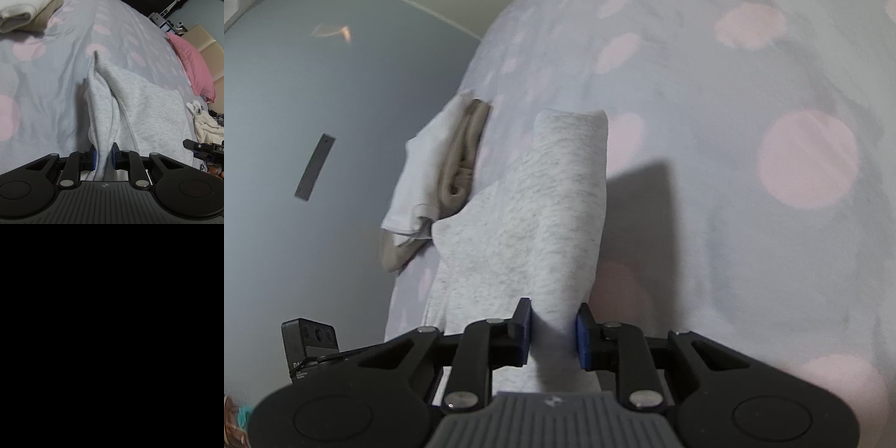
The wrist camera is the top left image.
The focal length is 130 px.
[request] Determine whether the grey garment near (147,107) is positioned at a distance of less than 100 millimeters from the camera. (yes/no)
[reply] no
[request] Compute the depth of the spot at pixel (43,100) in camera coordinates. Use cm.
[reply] Roughly 18.1 centimeters from the viewpoint.
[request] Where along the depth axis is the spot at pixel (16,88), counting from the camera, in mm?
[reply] Looks like 159 millimeters.
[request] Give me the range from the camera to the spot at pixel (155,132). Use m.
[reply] 0.168 meters from the camera.
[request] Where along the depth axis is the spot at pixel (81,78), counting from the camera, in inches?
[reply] I'd say 9.6 inches.
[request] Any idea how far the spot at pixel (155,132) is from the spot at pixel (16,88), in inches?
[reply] approx 8.7 inches
